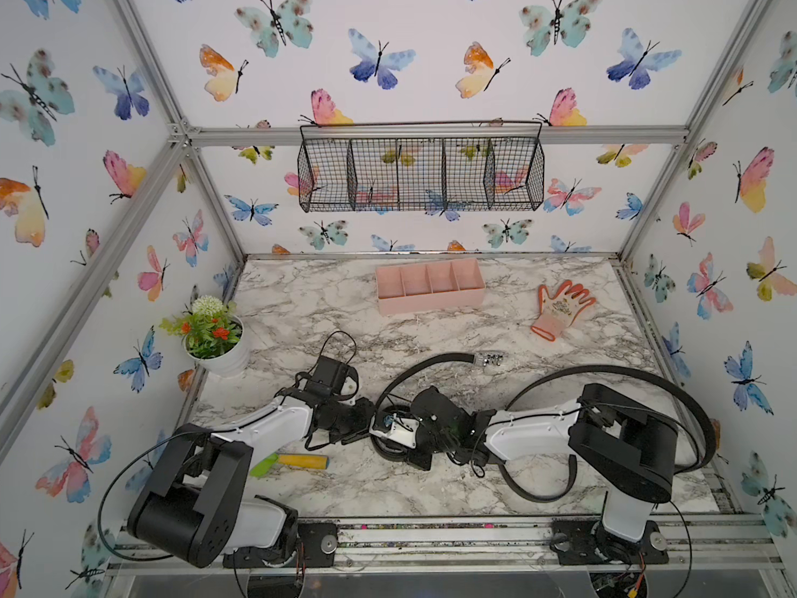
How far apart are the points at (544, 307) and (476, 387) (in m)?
0.306
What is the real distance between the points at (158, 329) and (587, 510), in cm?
98.2
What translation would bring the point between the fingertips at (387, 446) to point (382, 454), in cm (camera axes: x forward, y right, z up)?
-1.1, -1.0, -1.4
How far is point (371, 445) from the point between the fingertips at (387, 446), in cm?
3.8
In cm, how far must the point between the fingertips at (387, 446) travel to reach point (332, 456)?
12.2
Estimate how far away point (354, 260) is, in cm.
123.1
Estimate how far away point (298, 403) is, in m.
0.637
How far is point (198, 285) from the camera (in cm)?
106.5
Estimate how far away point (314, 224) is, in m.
1.201
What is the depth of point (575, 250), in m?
1.266
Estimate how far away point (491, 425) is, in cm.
64.7
